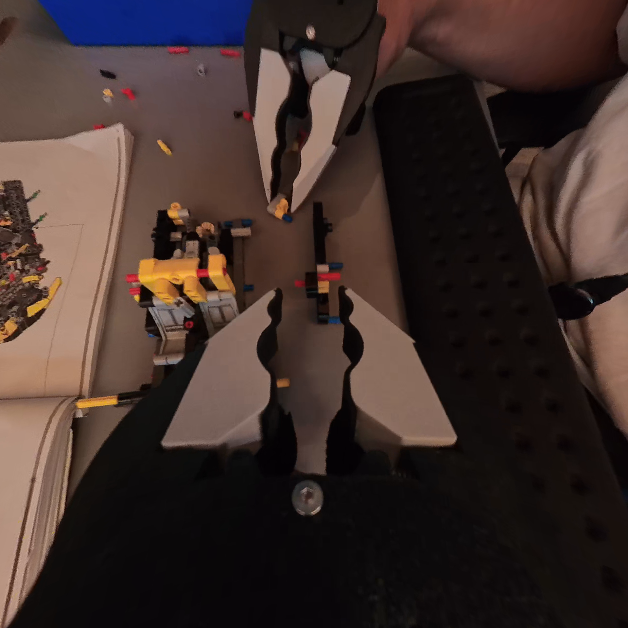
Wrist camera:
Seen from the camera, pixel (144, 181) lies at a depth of 10.1 inches.
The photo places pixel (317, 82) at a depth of 7.3 inches.
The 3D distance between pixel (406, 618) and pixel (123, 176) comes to 13.3 inches.
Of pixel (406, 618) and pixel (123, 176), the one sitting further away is pixel (123, 176).
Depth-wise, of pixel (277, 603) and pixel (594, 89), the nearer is pixel (277, 603).
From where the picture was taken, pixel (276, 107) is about 7.8 inches away.
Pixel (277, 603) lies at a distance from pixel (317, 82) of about 10.0 inches.
